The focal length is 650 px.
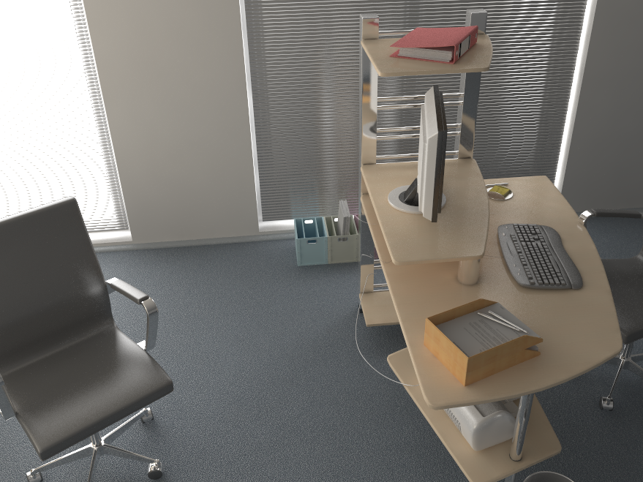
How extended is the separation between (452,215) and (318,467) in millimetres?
1169

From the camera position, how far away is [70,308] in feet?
8.30

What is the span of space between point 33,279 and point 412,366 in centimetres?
154

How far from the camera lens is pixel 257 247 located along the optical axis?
4125mm

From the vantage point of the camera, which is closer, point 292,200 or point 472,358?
point 472,358

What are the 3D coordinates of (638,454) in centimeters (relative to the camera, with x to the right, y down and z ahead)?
(131, 89, 268)

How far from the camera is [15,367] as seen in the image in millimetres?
2490

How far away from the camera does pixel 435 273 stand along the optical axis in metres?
2.55

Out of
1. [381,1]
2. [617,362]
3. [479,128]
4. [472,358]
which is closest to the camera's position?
[472,358]

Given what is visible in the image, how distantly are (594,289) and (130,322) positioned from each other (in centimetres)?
233

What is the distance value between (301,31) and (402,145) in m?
0.95

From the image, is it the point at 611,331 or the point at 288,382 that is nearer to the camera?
the point at 611,331

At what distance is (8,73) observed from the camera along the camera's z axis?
3698 millimetres

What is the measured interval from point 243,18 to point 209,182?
0.99m

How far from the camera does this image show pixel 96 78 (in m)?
3.64

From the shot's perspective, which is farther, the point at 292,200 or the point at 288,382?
the point at 292,200

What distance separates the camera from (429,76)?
3.82 metres

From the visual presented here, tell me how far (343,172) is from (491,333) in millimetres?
2150

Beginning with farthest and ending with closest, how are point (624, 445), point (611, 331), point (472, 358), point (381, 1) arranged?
1. point (381, 1)
2. point (624, 445)
3. point (611, 331)
4. point (472, 358)

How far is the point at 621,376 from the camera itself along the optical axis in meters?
3.07

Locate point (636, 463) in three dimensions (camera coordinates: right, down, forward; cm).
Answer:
(129, 91, 264)

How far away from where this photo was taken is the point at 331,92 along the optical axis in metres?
3.82

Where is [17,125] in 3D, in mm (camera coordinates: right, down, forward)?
(-1747, -666, 3756)
